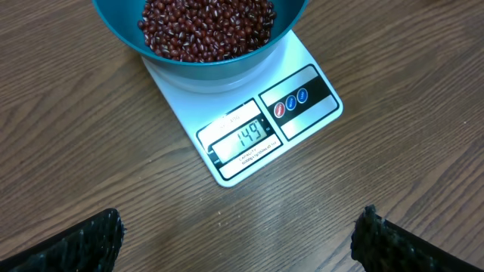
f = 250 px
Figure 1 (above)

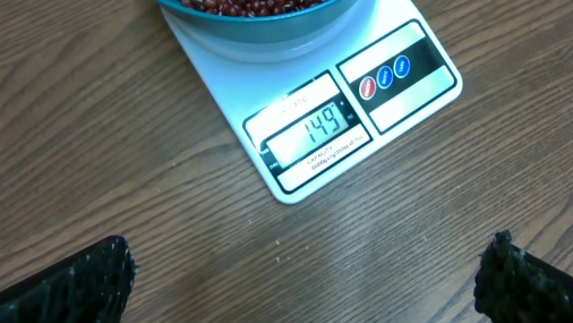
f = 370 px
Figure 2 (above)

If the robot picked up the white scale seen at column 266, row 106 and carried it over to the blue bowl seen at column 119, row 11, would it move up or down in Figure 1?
up

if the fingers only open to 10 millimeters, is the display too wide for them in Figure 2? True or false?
true

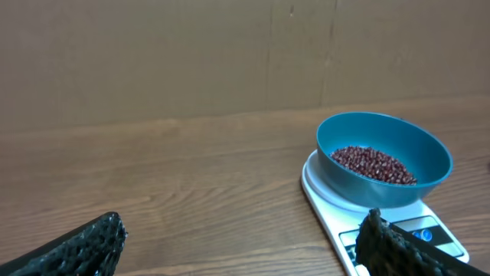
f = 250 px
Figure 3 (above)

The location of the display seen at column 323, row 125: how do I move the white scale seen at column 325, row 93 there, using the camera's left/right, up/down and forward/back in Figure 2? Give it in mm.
left: 2 millimeters, down: 21 millimeters, back: 2 millimeters

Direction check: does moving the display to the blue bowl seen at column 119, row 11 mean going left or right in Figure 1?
left

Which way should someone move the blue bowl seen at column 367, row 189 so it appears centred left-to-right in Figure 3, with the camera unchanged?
left

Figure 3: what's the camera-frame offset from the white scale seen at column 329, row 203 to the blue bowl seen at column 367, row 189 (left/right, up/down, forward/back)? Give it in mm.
right: 26 millimeters, up: 31 millimeters, back: 58 millimeters

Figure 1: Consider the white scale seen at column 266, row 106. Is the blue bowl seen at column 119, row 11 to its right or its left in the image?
left

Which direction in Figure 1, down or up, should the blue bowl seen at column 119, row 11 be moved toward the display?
down

